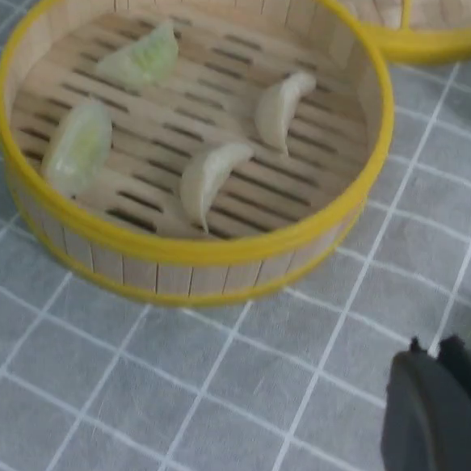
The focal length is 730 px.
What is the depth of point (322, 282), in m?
0.41
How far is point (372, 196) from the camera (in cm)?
44.5
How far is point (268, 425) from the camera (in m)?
0.37
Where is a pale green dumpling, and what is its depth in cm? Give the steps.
Pixel: (139, 64)
Edge pixels: (112, 81), (177, 42)
Span in pixels = √((177 − 112)² + (81 − 42)²) = 76 px
True span ≈ 4.8 cm
Distance from the camera = focal length × true span / span in pixels = 730 × 4.8 / 76 = 46.1 cm
